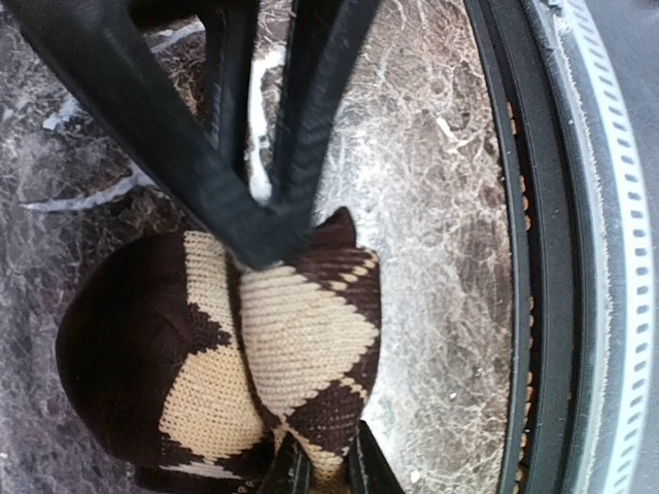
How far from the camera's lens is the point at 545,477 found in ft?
0.40

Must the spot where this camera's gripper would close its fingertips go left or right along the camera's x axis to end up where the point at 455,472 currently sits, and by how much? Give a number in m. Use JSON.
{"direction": "right", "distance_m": 0.050}

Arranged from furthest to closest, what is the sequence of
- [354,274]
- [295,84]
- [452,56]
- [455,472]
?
[452,56]
[455,472]
[354,274]
[295,84]

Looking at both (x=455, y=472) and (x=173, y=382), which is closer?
(x=173, y=382)

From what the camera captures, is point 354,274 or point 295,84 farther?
point 354,274

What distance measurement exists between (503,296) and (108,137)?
154 millimetres

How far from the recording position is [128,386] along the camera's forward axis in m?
0.08

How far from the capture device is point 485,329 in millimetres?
120

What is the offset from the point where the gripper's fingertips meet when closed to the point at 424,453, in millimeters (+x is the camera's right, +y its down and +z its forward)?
(36, 23, 20)

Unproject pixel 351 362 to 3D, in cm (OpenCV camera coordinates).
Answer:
(0.7, 2.6, 7.7)

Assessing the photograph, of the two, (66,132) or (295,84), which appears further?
(66,132)

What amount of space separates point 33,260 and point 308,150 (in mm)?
99

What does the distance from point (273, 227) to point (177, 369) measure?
0.153 ft

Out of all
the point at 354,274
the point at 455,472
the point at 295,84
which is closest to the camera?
the point at 295,84

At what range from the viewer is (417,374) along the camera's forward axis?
0.371ft

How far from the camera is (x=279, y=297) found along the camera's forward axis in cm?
8.0

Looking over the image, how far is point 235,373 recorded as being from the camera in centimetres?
8.6

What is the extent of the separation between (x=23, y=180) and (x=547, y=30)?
0.871 ft

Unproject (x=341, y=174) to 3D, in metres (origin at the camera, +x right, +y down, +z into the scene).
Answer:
(0.007, -0.025, 0.115)

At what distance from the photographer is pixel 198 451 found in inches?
3.22

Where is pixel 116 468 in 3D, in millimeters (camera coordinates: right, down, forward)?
(-68, 74, 89)

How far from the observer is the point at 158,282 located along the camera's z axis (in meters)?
0.09

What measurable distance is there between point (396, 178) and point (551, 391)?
11.6 cm

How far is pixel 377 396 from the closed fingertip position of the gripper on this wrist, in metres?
0.03

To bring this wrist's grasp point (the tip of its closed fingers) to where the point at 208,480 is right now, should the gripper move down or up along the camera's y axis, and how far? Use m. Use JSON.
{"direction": "down", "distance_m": 0.018}

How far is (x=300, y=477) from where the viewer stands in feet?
0.20

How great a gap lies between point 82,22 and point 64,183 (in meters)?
0.09
